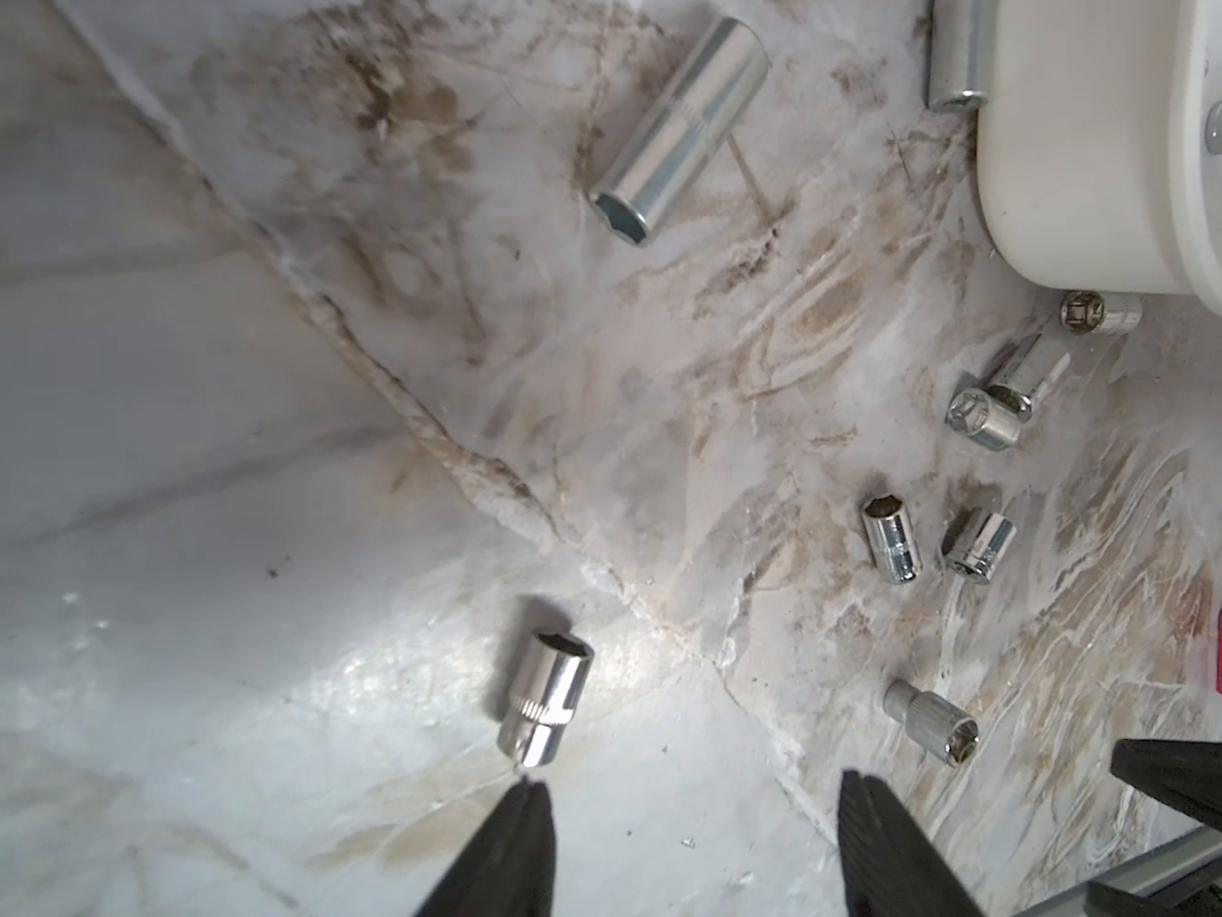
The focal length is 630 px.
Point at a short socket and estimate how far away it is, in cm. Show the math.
Location: (545, 696)
Edges: (508, 689), (574, 712)
Size in pixels = sqrt((574 - 508)^2 + (712 - 689)^2) = 70 px
Physical size ≈ 1.5 cm
Distance from the camera = focal length * physical size / size in pixels = 630 * 1.5 / 70 = 13.5 cm
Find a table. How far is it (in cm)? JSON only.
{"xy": [109, 381], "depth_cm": 10.3}
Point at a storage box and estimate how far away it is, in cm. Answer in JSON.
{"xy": [1092, 168], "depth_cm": 16.0}
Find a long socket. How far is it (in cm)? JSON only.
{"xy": [962, 6], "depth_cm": 17.0}
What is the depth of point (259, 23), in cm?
10.5
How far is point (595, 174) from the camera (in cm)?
13.8
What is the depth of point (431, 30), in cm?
11.8
